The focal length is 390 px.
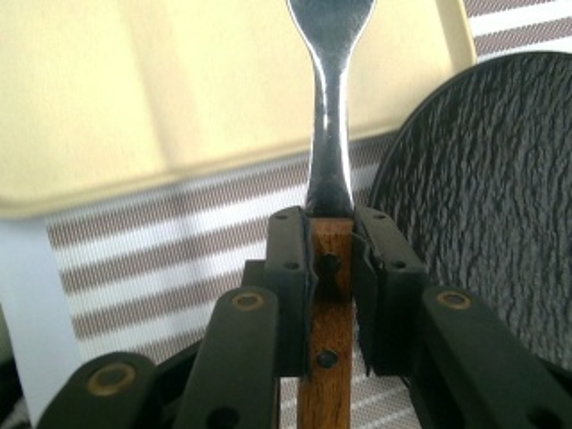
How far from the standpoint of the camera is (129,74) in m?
0.194

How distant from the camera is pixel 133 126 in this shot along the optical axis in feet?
0.634

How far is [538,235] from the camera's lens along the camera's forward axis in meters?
0.213

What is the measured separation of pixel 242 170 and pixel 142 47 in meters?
0.079

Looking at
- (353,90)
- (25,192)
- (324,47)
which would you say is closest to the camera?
(324,47)

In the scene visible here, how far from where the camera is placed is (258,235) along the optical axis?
201 millimetres

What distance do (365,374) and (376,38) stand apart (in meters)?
0.182

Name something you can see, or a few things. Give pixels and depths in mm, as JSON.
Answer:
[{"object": "fork", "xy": [326, 134], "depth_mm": 94}]

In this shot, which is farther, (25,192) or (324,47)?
(25,192)

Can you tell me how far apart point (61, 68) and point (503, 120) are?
22.8 centimetres

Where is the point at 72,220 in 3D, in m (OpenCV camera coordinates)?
(-0.103, 0.003, 0.188)

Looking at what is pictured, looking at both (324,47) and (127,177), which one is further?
(127,177)

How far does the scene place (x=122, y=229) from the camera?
0.191 m

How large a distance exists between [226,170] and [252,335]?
0.483 ft

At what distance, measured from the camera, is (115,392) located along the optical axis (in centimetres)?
5.3

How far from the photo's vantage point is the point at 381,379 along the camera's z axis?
20.5cm

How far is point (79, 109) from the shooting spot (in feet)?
0.624

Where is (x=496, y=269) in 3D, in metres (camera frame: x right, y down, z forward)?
(0.114, 0.030, 0.209)
